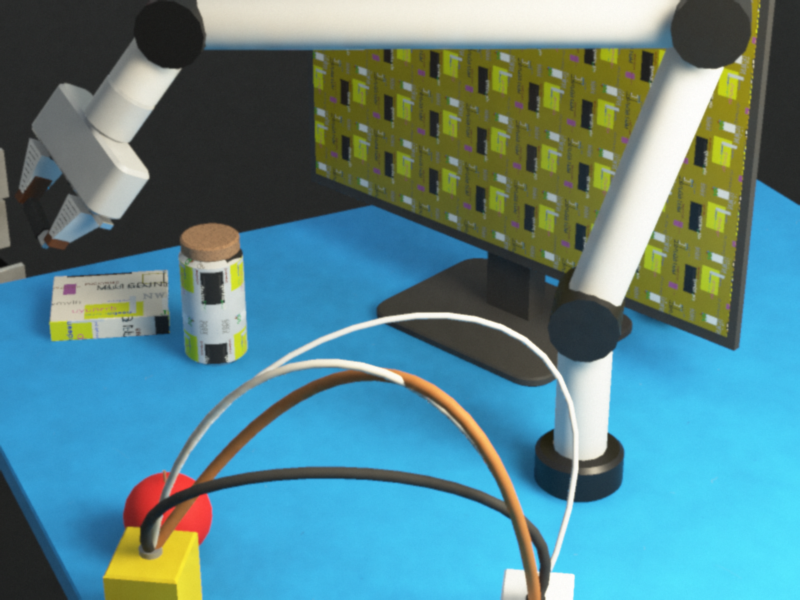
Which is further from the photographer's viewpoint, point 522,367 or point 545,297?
point 545,297

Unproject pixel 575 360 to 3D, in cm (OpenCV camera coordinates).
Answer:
(14.3, 4.9, 142.5)

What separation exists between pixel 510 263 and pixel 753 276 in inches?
11.36

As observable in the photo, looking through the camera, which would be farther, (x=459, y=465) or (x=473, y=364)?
(x=473, y=364)

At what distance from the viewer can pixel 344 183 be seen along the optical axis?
1850 mm

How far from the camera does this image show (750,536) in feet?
4.736

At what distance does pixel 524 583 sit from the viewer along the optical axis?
1.295m

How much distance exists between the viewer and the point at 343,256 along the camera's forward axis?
1.894 m

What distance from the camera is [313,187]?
422.6 cm

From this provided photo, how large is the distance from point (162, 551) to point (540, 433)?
41.8 centimetres

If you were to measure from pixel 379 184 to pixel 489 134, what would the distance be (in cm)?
17.7

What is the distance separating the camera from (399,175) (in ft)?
5.861

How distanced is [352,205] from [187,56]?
2.735 m

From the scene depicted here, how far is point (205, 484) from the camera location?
1222 millimetres

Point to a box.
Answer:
(110, 305)

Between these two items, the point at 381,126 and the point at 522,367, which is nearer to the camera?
the point at 522,367

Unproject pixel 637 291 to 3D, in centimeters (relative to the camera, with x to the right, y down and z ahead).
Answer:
(21.9, -0.8, 161.7)

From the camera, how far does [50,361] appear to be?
1698mm
